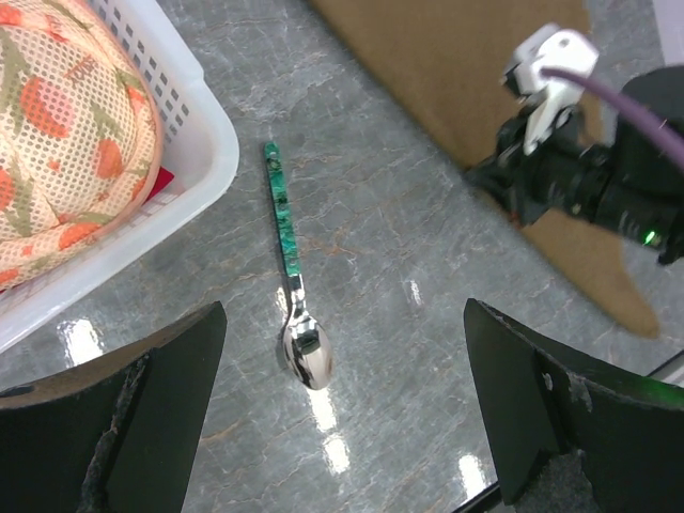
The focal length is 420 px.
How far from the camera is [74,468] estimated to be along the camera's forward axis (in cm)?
6.8

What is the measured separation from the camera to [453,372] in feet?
1.45

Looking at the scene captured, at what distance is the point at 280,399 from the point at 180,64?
265 mm

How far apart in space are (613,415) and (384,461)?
0.38 m

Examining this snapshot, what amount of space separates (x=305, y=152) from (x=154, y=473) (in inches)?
12.53

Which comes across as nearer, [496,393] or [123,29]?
[496,393]

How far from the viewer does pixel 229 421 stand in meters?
0.34

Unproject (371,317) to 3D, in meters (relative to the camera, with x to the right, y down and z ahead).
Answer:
(0.022, 0.057, 0.401)

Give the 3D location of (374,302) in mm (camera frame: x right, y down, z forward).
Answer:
(25, 43, 403)

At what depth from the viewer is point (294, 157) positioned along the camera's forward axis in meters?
0.38

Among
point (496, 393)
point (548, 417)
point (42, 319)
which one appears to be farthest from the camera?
point (42, 319)

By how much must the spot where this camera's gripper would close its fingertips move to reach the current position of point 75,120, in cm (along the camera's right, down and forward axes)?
(-14.7, -9.4, 7.7)

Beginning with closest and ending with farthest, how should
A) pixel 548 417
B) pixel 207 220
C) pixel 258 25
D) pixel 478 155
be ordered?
pixel 548 417
pixel 207 220
pixel 258 25
pixel 478 155

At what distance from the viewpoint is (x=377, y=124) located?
0.41 metres

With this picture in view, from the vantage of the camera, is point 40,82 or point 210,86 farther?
point 210,86

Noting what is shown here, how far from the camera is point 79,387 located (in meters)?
0.08

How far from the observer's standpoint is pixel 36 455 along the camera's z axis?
0.06 metres

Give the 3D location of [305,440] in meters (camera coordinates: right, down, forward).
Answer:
(-0.038, 0.161, 0.368)

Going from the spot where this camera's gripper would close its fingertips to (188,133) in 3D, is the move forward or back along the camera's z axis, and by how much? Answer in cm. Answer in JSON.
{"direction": "forward", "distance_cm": 11.2}

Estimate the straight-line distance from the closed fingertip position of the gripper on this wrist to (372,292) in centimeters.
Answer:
25.5

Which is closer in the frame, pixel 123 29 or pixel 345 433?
pixel 123 29

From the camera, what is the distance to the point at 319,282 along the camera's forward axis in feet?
1.25

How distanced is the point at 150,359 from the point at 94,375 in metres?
0.01

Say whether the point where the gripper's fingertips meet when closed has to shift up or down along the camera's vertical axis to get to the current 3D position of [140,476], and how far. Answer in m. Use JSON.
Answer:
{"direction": "down", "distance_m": 0.028}

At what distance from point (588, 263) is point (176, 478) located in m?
0.56

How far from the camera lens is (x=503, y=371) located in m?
0.11

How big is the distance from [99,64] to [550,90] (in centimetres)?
28.3
